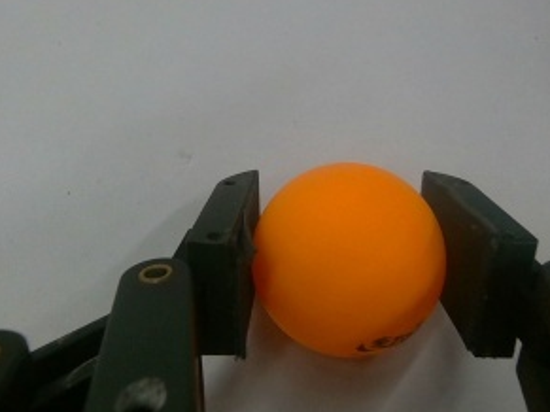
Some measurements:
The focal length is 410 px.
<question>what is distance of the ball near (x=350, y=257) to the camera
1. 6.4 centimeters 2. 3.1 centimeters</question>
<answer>1</answer>
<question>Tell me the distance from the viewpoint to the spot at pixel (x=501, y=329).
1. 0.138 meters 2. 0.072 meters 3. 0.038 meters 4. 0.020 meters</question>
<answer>2</answer>
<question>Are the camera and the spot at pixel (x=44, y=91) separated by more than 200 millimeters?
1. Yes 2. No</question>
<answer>2</answer>
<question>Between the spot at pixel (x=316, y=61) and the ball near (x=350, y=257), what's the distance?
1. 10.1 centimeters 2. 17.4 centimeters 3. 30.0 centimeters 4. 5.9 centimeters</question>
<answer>1</answer>
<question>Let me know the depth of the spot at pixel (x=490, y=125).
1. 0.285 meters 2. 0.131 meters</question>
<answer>2</answer>
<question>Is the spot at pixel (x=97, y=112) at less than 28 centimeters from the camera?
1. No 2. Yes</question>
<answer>2</answer>
